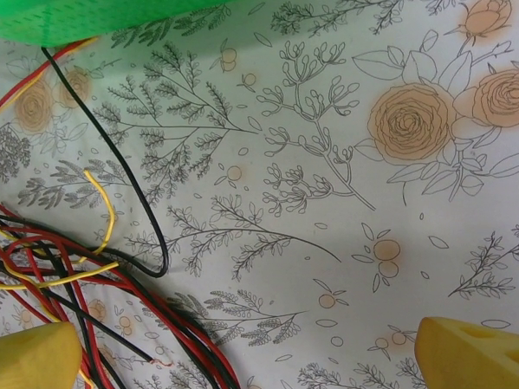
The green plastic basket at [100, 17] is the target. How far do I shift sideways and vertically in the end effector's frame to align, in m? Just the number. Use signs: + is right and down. [-0.08, -0.09]
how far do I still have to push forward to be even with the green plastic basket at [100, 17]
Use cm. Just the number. 15
